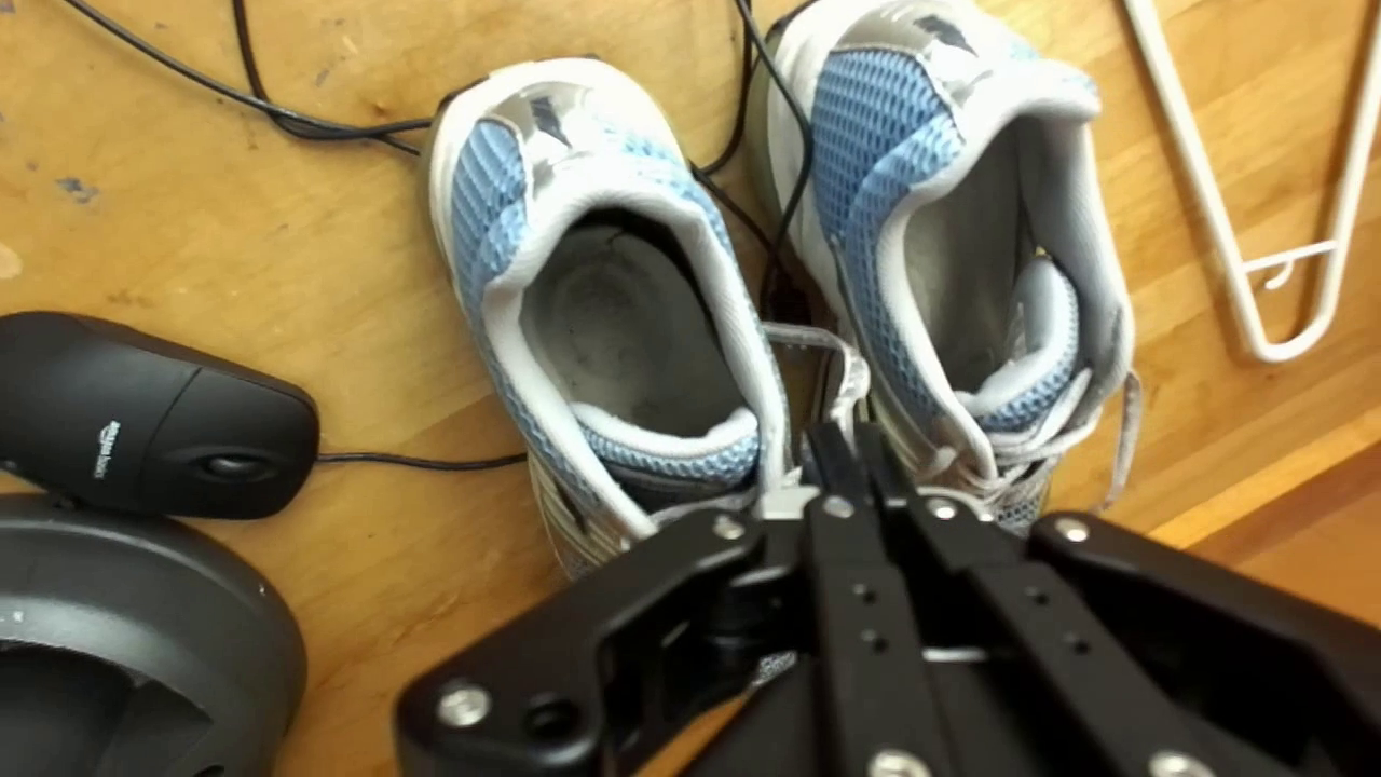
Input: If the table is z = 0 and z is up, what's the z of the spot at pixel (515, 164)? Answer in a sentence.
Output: The spot at pixel (515, 164) is 0.086 m above the table.
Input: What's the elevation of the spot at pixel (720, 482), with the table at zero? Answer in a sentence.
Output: The spot at pixel (720, 482) is 0.120 m above the table.
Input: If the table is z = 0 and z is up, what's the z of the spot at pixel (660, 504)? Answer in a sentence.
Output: The spot at pixel (660, 504) is 0.113 m above the table.
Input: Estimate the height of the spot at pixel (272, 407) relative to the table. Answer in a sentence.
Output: Relative to the table, the height of the spot at pixel (272, 407) is 0.019 m.
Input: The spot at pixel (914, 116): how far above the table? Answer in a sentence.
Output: Measured up from the table, the spot at pixel (914, 116) is at 0.087 m.
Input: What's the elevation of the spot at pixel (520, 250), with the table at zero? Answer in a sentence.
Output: Measured up from the table, the spot at pixel (520, 250) is at 0.108 m.
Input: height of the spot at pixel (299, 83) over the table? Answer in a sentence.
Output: Relative to the table, the height of the spot at pixel (299, 83) is 0.000 m.
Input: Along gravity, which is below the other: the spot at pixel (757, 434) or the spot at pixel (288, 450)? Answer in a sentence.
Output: The one that's lower is the spot at pixel (288, 450).
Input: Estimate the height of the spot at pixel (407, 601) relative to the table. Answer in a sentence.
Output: The spot at pixel (407, 601) is 0.000 m above the table.
